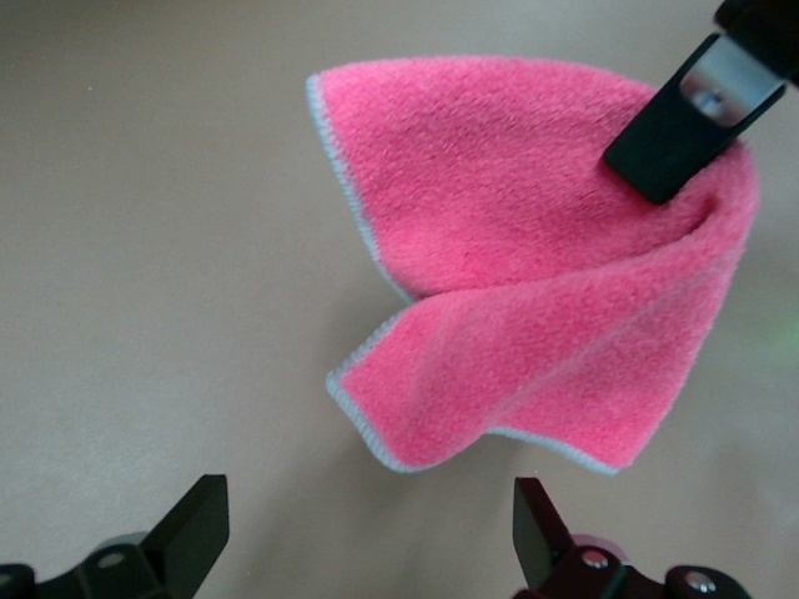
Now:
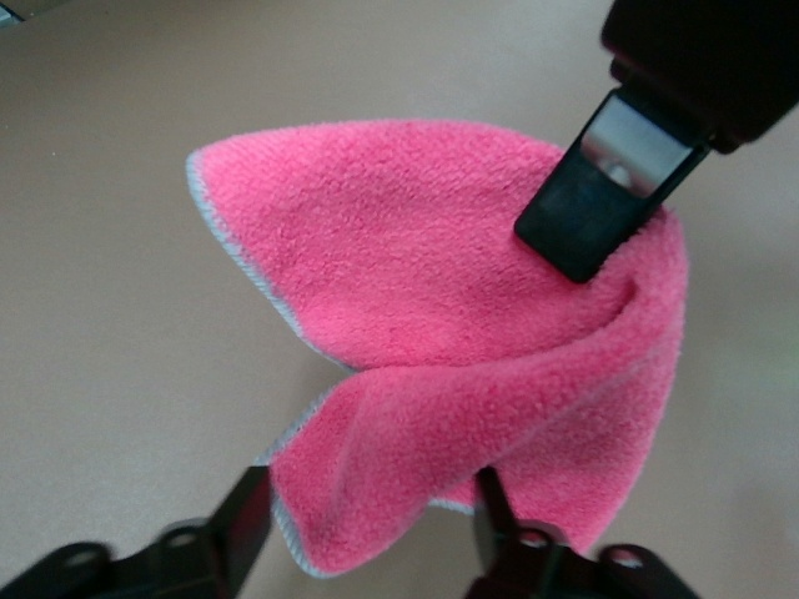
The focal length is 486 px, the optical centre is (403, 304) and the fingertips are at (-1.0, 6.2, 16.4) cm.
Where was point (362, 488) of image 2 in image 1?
[453, 383]
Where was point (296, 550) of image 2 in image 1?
[377, 447]
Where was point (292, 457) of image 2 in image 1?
[367, 371]
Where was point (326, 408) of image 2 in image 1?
[399, 328]
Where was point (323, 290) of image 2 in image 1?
[408, 214]
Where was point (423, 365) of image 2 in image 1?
[494, 286]
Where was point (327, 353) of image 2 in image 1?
[397, 279]
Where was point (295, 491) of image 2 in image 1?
[372, 398]
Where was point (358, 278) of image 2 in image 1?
[444, 204]
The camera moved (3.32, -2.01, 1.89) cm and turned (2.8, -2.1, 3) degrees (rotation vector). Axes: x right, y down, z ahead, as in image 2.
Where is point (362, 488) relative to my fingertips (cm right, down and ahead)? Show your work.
Match in image 1: (453, 383)
Lens distortion: small
With the camera's turn undone = (453, 383) rotated by (-2.8, 2.1, -3) degrees = (476, 405)
Parallax in x = 476 - 362 = 114 px
Pixels from centre = 476 - 403 = 73 px
Depth = (focal length * move right - pixels from centre * move ahead) / parallax = (486 * 3.32 - 73 * 1.89) / 114 = (1613.52 - 137.97) / 114 = 1475.55 / 114 = 12.9 cm
Right of the camera = (x - centre x) * depth / focal length = (362 - 403) * 12.9 / 486 = -1.1 cm
Down from the camera = (y - centre y) * depth / focal length = (488 - 304) * 12.9 / 486 = 4.9 cm
Offset = (right, down, depth) - fingertips = (-1.1, 4.9, 12.9) - (-1.0, 6.2, 16.4) = (-0.1, -1.3, -3.5) cm
Would the fingertips close on that exact spot? maybe
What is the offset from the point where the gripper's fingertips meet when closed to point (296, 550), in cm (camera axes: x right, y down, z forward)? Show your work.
Match in image 1: (377, 447)
Lens distortion: small
With the camera's turn undone = (377, 447) rotated by (-2.8, 2.1, -3) degrees = (403, 474)
Parallax in x = 403 - 296 = 107 px
Pixels from centre = 403 - 403 = 0 px
Depth = (focal length * move right - pixels from centre * move ahead) / parallax = (486 * 3.32 - 0 * 1.89) / 107 = (1613.52 - 0) / 107 = 1613.52 / 107 = 15.1 cm
Right of the camera = (x - centre x) * depth / focal length = (296 - 403) * 15.1 / 486 = -3.3 cm
Down from the camera = (y - centre y) * depth / focal length = (550 - 304) * 15.1 / 486 = 7.6 cm
Offset = (right, down, depth) - fingertips = (-3.3, 7.6, 15.1) - (-1.0, 6.2, 16.4) = (-2.3, 1.4, -1.3) cm
Would the fingertips close on that exact spot? maybe
